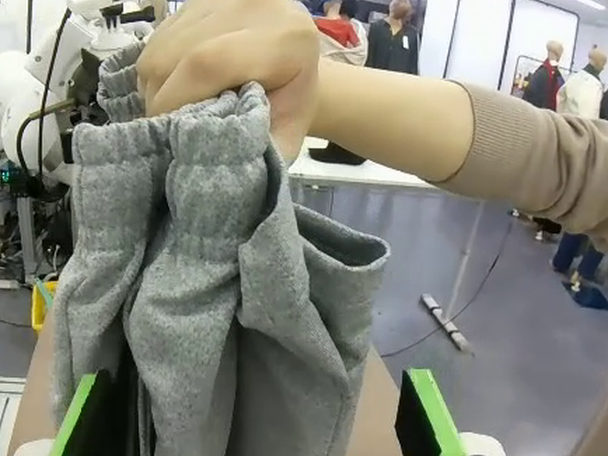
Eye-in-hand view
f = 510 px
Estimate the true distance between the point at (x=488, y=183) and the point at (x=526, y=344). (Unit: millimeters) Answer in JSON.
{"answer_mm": 2373}
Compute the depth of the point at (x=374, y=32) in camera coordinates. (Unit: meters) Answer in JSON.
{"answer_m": 4.210}
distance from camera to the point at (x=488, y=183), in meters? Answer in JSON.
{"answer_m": 0.377}
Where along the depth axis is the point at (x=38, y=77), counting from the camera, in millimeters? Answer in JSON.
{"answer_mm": 420}
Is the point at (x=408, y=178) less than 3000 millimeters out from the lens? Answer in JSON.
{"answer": true}
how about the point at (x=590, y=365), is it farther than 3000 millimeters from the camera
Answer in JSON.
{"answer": false}
